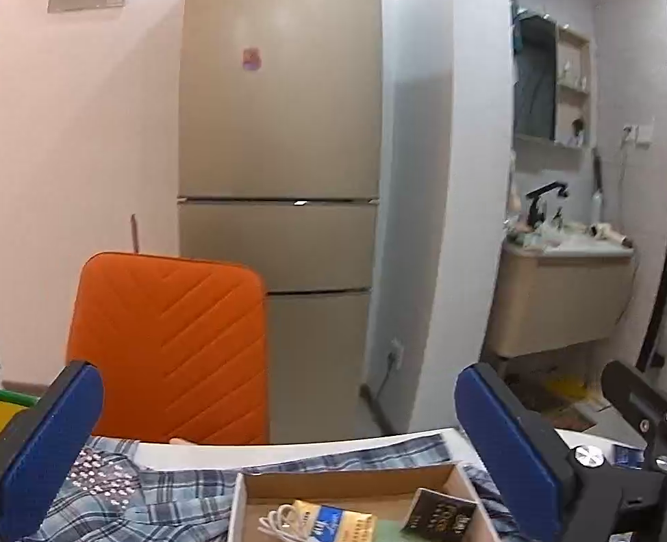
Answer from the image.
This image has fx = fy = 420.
The surface at (x=240, y=53) appears at a camera distance of 0.890 meters.
The estimated depth of the surface at (x=420, y=346) from the camera is 1.395 meters.
The distance between the lens and the surface at (x=573, y=191) is 1.855 meters.
From the lens, the surface at (x=289, y=306) is about 1.101 meters away.
In this photo, of the surface at (x=516, y=138) and the surface at (x=511, y=462), the one closer to the camera is the surface at (x=511, y=462).
From the surface at (x=511, y=462) to the surface at (x=573, y=191) it is 2.173 meters.
